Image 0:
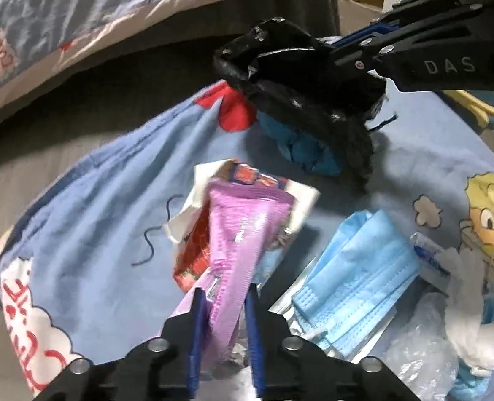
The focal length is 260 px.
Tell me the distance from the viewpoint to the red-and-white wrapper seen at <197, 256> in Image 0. The depth is 15.2 centimetres.
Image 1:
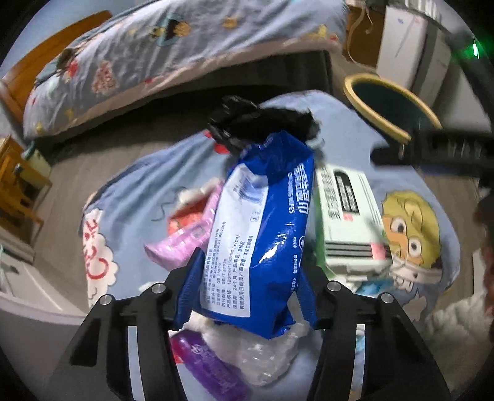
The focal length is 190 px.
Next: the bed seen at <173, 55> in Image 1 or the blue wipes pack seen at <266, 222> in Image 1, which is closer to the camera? Should be the blue wipes pack.
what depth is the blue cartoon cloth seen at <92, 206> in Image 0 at Roughly 17.6 centimetres from the viewpoint.
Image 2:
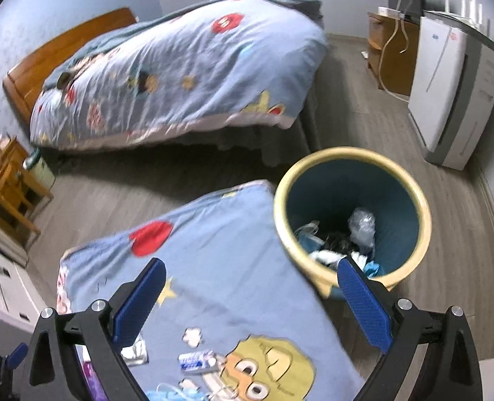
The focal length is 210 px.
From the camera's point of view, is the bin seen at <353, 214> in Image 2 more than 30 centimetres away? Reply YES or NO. YES.
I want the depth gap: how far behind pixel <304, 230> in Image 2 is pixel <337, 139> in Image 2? 32.7 centimetres farther.
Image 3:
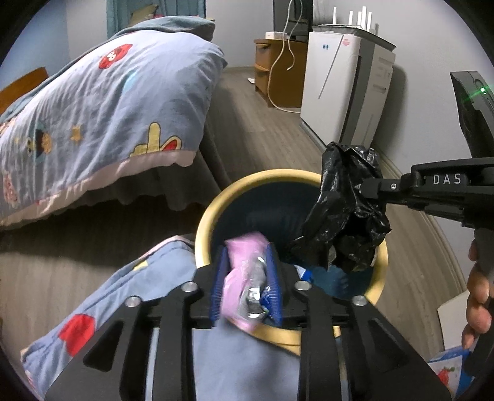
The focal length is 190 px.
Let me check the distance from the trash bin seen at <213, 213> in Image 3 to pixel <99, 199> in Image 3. Approximately 38.7 centimetres.
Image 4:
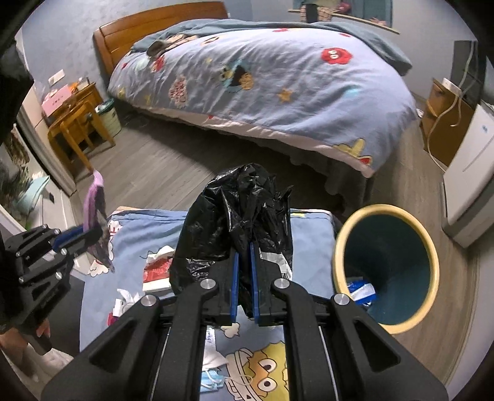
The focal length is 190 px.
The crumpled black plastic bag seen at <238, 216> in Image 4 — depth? Around 12.3 centimetres.
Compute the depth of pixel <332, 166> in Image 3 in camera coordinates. Around 15.1 centimetres.
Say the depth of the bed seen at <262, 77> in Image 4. About 45.3 centimetres from the camera.
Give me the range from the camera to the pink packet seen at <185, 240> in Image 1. Close to 16.8 centimetres.
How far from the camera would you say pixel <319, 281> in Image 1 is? About 8.1 centimetres from the camera.
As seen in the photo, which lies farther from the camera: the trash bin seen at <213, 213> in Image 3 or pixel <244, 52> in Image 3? That's pixel <244, 52> in Image 3.
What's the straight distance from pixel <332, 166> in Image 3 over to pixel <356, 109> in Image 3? 66.6 centimetres or so.
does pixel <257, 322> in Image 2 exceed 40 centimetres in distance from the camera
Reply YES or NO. NO.
